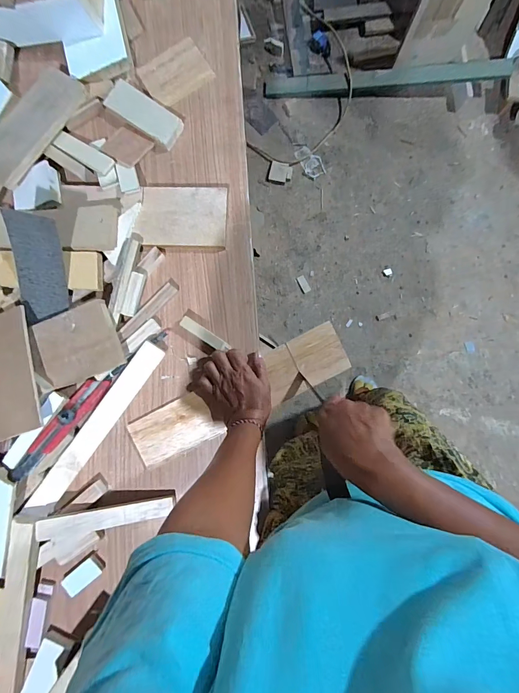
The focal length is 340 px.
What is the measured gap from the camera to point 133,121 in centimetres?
51.3

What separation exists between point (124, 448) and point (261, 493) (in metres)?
0.213

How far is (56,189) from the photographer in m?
0.501

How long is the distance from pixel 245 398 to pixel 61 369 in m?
0.267

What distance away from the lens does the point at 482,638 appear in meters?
0.172

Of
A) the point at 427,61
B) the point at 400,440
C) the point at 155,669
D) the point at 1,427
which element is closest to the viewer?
the point at 155,669

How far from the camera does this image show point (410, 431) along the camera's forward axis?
556 mm

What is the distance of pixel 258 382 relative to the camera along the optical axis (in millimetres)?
470

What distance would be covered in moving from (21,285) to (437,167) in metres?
1.391

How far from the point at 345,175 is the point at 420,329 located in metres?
0.643

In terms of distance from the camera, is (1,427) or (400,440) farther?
(400,440)

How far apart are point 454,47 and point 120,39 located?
1234 millimetres

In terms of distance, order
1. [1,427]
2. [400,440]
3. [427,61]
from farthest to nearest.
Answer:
[427,61] → [400,440] → [1,427]

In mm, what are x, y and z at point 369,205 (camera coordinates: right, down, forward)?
(410, -526, 1276)

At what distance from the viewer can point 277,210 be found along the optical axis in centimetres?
127.0

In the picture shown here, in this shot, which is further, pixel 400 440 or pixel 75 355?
pixel 400 440

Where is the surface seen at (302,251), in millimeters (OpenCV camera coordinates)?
(158, -348, 1260)

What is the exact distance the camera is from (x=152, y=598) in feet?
0.652

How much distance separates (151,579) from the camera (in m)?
0.215

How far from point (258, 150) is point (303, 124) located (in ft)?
0.646

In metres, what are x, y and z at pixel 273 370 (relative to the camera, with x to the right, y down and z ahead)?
(0.021, 0.034, 0.492)

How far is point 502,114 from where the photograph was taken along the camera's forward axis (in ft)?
4.136
